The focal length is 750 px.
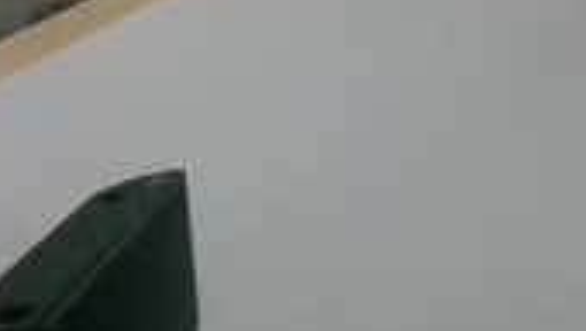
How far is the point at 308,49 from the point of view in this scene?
41.2 cm

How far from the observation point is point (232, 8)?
46.9 centimetres

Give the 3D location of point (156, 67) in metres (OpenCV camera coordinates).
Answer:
(-0.073, -0.055, 0.431)

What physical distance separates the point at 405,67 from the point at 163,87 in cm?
12.9

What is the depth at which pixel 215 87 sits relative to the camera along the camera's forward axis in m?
0.401

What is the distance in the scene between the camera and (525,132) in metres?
0.319

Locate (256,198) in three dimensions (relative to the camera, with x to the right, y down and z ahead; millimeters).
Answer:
(-14, 14, 324)

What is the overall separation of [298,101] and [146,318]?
29.0cm

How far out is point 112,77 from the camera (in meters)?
0.432

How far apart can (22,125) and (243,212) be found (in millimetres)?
153

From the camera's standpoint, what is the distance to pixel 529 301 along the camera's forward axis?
24.9 cm

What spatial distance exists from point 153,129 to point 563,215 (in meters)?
0.204

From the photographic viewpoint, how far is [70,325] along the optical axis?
0.073 meters

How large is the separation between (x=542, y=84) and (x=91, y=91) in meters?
0.239

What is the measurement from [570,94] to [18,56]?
0.365 meters

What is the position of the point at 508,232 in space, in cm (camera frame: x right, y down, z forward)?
(8.2, 2.6, 27.6)

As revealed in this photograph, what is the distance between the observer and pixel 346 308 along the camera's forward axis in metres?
0.266

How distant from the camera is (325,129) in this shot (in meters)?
0.352
